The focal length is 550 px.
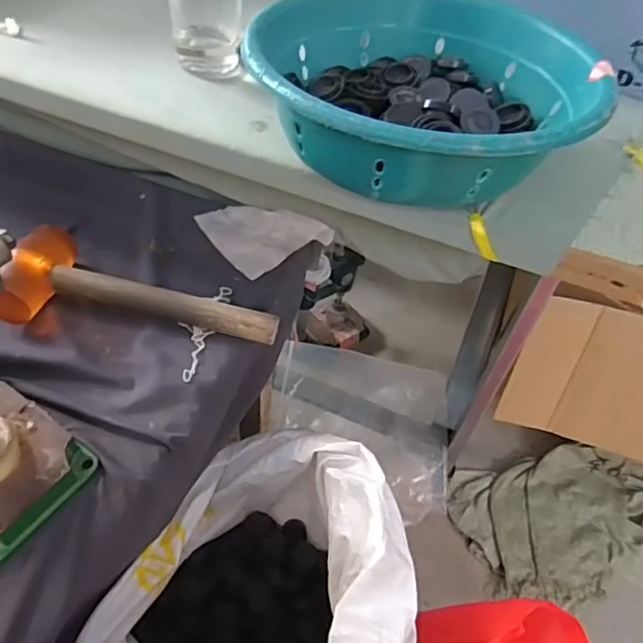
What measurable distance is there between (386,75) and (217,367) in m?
0.308

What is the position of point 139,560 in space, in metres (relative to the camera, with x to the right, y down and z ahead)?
(-0.189, 0.249, 0.549)

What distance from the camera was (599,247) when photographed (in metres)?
0.423

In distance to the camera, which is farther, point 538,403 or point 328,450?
point 538,403

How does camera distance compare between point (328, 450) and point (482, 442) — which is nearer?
point (328, 450)

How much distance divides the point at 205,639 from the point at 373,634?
25.8cm

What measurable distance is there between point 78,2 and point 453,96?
46.7cm

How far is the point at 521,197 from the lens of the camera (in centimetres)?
44.7

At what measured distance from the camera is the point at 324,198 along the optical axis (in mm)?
469

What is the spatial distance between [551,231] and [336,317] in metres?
0.785

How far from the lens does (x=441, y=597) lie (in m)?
0.890

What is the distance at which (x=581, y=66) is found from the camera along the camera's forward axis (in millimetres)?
442

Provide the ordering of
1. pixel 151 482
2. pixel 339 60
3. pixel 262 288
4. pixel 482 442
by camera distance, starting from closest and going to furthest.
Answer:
1. pixel 151 482
2. pixel 339 60
3. pixel 262 288
4. pixel 482 442

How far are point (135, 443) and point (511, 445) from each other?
832mm

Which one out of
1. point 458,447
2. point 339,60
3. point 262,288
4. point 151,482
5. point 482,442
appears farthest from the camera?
point 482,442

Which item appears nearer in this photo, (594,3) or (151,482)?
(151,482)

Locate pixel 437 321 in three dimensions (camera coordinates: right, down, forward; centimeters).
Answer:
(25.6, 0.4, 127.6)

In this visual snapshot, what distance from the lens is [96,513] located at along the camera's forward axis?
42.5 cm

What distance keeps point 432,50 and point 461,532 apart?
0.770 meters

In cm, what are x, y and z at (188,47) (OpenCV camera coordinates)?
(-13.5, -27.2, 55.5)

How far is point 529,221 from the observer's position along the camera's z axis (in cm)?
43.4

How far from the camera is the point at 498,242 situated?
42.6cm

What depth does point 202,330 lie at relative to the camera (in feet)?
1.846
